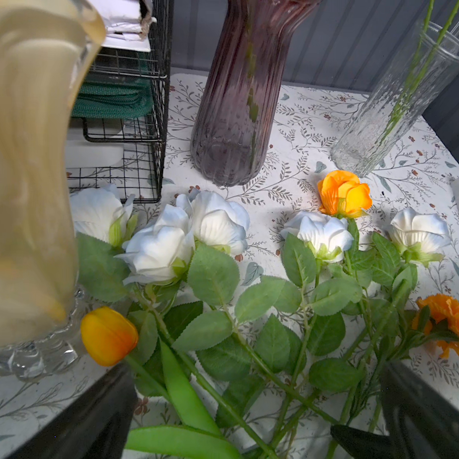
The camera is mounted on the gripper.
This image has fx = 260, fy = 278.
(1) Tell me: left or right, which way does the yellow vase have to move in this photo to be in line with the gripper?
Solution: right
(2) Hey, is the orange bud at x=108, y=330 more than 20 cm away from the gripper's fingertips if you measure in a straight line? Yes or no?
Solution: no
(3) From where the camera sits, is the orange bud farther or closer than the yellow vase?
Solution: farther
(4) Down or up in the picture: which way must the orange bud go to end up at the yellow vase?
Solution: up
